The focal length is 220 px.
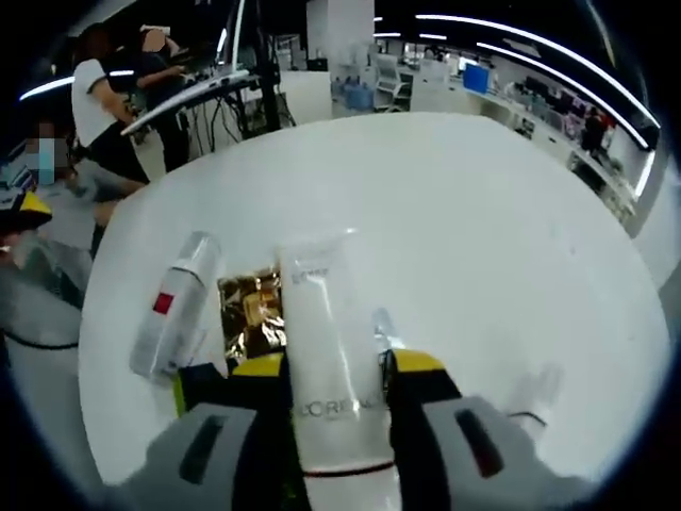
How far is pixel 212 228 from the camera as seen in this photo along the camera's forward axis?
0.200 meters

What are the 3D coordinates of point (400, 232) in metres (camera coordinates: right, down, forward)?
(0.054, -0.019, 0.189)

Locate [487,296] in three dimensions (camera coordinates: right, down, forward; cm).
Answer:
(11.7, 3.3, 14.4)

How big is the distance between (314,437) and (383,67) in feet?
11.720

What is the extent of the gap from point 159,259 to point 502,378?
31.6 cm

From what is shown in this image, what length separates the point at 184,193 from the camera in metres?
0.251

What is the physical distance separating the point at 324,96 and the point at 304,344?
207.3 centimetres

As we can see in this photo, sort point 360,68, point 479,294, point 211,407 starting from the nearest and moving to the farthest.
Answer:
point 211,407, point 479,294, point 360,68

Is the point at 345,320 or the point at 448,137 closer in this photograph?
the point at 345,320

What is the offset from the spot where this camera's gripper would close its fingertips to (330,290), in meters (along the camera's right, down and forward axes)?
(-0.017, -0.033, 0.012)

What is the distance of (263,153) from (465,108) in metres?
2.426

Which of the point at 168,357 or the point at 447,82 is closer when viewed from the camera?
the point at 168,357

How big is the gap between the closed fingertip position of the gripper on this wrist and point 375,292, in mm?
40

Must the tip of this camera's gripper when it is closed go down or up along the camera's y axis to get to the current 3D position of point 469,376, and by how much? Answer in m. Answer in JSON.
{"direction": "down", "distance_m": 0.023}

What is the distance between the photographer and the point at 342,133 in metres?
0.347

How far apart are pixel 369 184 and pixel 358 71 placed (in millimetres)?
3831

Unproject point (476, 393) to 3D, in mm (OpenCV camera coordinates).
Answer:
(87, 88, 100)

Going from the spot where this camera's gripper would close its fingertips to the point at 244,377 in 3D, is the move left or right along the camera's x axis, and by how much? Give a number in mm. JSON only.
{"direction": "left", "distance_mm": 50}

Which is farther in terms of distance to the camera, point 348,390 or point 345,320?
point 345,320

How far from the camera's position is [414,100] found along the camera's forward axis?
2.179m

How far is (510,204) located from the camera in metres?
0.222

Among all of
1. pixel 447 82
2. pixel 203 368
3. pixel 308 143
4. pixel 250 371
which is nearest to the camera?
pixel 250 371

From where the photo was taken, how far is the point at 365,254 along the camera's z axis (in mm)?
174

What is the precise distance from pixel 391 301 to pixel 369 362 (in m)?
0.054

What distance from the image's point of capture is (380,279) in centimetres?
15.9

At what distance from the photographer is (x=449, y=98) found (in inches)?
69.10

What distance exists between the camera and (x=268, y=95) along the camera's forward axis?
0.447 m
